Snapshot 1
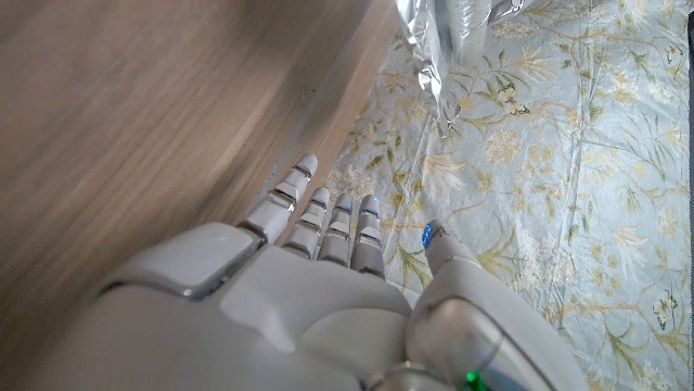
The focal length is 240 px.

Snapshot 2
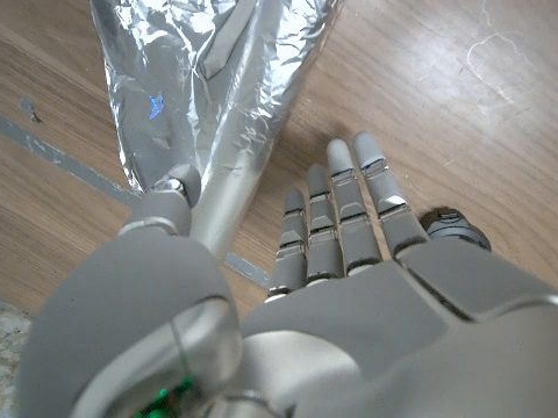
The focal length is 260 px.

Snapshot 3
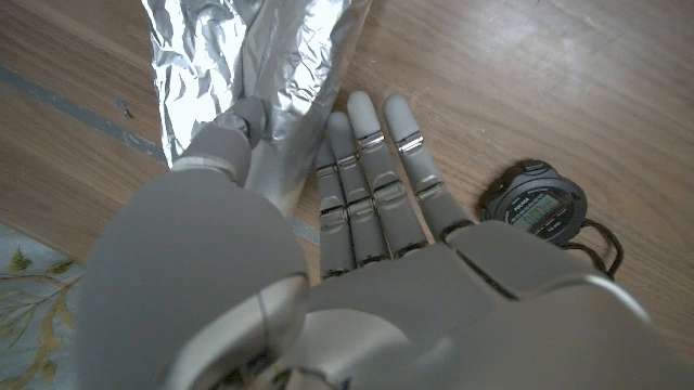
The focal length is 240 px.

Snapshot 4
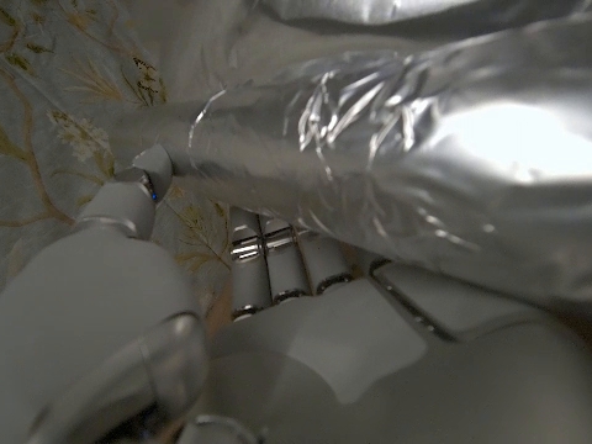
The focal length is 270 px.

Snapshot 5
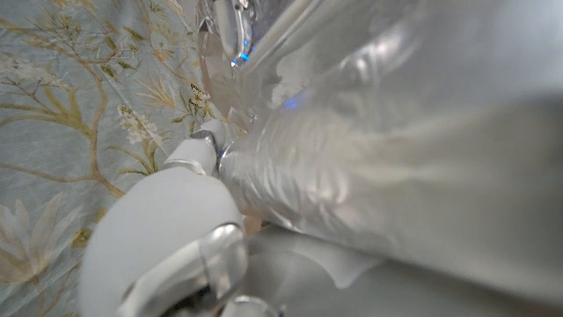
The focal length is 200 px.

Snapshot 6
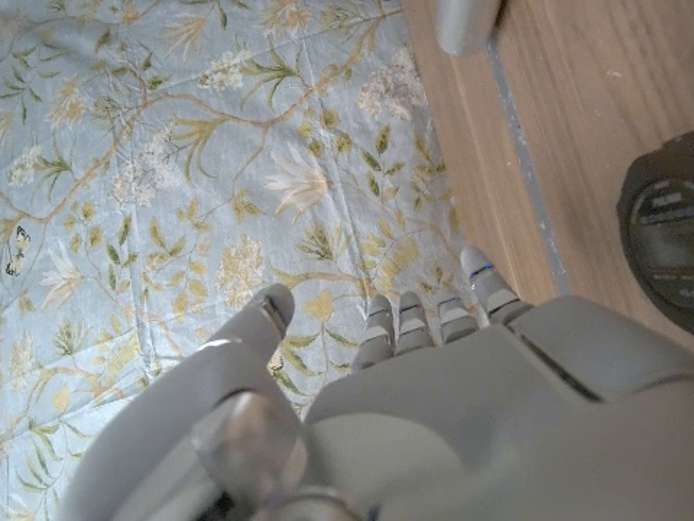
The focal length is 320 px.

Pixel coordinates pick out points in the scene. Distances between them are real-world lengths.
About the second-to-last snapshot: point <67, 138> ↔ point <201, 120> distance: 30.4 centimetres
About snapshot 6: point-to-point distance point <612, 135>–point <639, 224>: 5.2 centimetres
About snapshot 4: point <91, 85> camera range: 43.8 centimetres
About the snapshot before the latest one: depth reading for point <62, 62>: 36.9 centimetres
